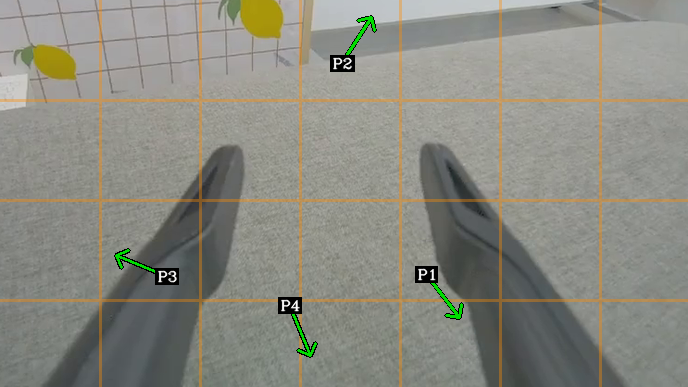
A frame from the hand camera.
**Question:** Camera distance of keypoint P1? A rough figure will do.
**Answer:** I'd estimate 16 centimeters.

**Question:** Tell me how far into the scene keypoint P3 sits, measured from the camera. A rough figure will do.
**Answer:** About 16 centimeters.

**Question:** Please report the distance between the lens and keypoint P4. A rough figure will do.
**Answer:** Maybe 15 centimeters.

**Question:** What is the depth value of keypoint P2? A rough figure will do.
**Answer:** Depth: 108 centimeters.

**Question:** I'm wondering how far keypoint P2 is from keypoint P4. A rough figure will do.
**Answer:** roughly 105 centimeters

